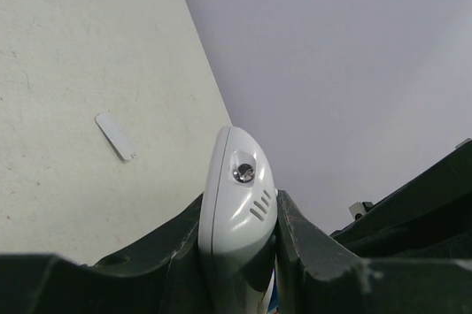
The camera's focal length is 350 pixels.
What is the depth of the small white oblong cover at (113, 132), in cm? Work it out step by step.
True span ≈ 6.2 cm
Edge pixels: (100, 113), (131, 159)
Span in the image = sqrt((131 - 100)^2 + (159 - 113)^2) = 55 px
Depth = focal length * true span / span in the image = 350 * 6.2 / 55 = 39.5 cm
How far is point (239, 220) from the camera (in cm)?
8.9
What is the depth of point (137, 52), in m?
0.53
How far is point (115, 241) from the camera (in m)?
0.34
